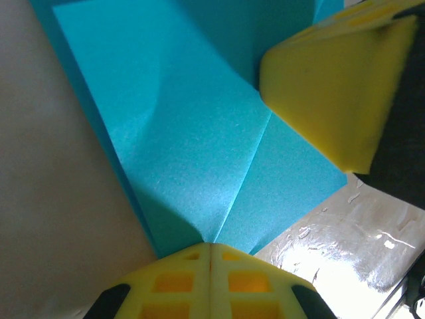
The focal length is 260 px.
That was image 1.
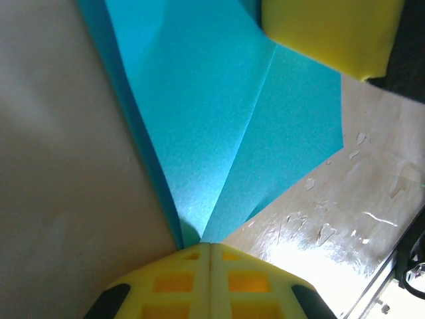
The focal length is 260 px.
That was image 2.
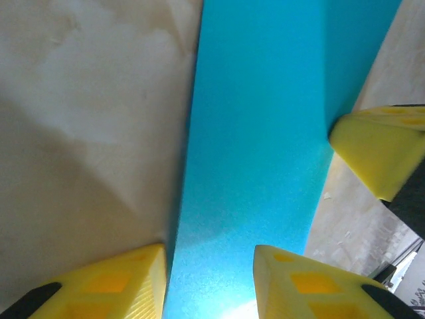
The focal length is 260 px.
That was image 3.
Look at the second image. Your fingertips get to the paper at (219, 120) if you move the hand 0 centimeters right, 5 centimeters up and 1 centimeter forward.
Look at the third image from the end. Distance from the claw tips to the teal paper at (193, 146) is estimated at 4 centimeters.
